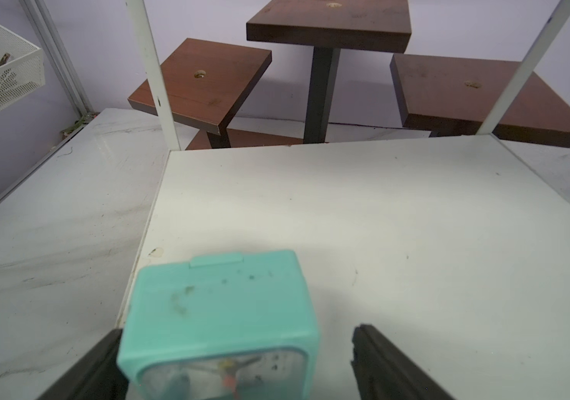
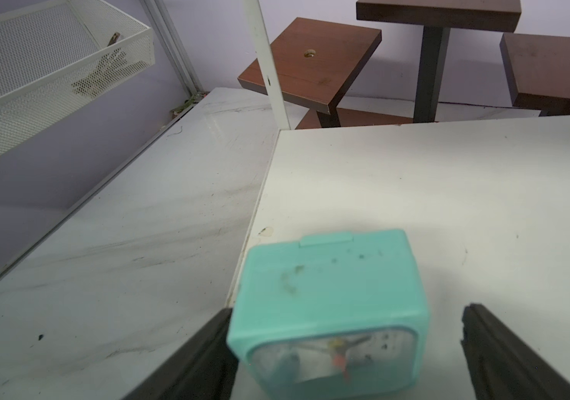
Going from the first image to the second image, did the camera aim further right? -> no
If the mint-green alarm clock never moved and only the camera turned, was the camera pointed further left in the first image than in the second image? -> no
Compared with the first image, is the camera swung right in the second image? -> no
